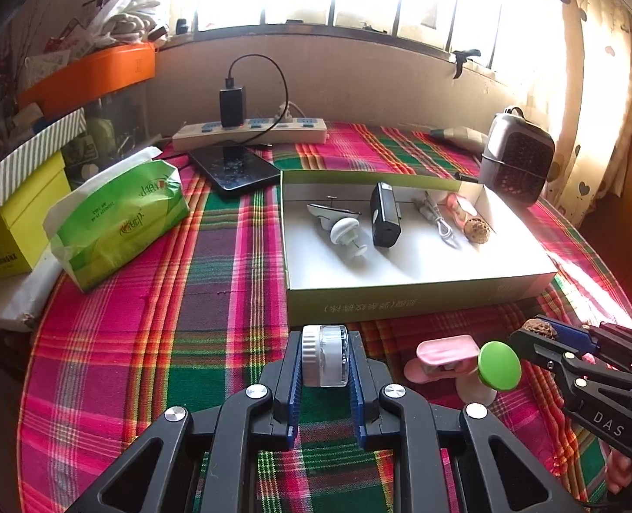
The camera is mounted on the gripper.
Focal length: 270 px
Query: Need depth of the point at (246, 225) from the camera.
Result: About 23.7 cm from the camera.
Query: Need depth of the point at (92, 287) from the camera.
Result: About 17.1 cm from the camera.
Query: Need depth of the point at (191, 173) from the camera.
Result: About 31.5 cm from the camera.
